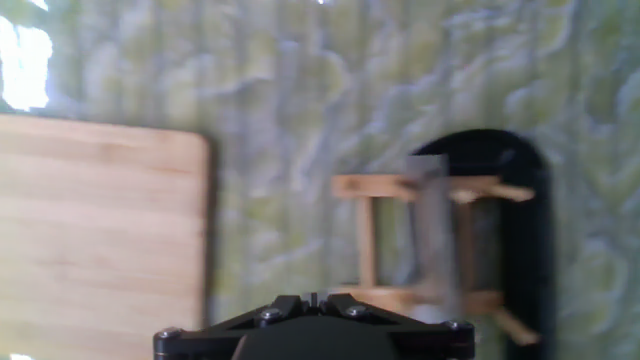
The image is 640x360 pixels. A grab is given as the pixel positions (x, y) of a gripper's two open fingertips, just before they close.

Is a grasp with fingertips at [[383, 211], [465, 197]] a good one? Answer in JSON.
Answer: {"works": true}

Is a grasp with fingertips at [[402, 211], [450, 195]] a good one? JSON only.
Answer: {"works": true}

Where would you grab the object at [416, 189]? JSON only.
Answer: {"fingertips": [[390, 208], [453, 152]]}

